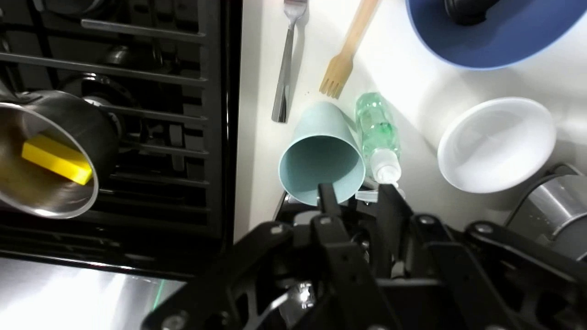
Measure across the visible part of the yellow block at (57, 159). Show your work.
Actual size ≈ 3.7 cm
Edges: (52, 171), (64, 145)
Size in the image = √((64 - 52)² + (171 - 145)²) = 29 px
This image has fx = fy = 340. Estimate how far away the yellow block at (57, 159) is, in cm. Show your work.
Distance from the camera = focal length · actual size / size in the image = 340 · 3.7 / 29 = 43.4 cm
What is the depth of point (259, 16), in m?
0.390
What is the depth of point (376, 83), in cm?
42.3
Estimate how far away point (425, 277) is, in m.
0.103
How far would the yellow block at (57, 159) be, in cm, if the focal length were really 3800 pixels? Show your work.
Distance from the camera = focal length · actual size / size in the image = 3800 · 3.7 / 29 = 484.8 cm
